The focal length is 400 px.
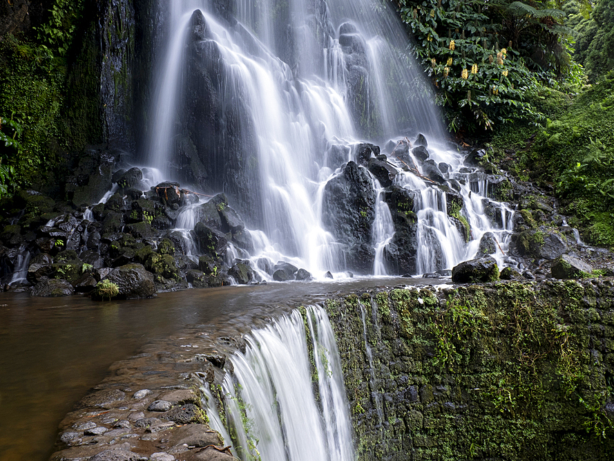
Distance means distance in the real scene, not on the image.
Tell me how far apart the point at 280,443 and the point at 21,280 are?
769 centimetres

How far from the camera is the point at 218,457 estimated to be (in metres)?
1.80

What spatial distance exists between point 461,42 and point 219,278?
523 inches

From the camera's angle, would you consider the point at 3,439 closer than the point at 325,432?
Yes

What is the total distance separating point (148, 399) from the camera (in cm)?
252

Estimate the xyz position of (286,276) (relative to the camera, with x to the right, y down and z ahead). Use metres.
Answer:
(-0.47, 1.02, 8.98)

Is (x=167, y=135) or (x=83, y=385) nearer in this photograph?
(x=83, y=385)

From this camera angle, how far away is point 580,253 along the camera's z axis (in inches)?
369

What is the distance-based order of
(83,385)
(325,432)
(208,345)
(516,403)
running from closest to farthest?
(83,385), (208,345), (325,432), (516,403)

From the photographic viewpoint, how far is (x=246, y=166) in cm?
1261

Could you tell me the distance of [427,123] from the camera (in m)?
16.2

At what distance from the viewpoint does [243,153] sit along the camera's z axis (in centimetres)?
1276

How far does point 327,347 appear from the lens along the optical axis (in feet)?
17.3

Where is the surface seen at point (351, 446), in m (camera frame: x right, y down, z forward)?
(0.58, 2.83, 5.29)

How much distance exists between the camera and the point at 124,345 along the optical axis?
3.84 meters

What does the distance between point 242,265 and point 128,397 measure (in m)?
6.35

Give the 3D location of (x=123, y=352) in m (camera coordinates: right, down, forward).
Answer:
(-1.65, 1.10, 3.63)

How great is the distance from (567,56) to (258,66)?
12385 mm

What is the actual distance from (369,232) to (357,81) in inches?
334

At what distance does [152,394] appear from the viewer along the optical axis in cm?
257

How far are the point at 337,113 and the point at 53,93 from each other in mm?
9953

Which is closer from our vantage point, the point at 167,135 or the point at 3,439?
the point at 3,439

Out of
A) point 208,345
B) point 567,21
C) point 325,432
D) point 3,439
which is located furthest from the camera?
point 567,21
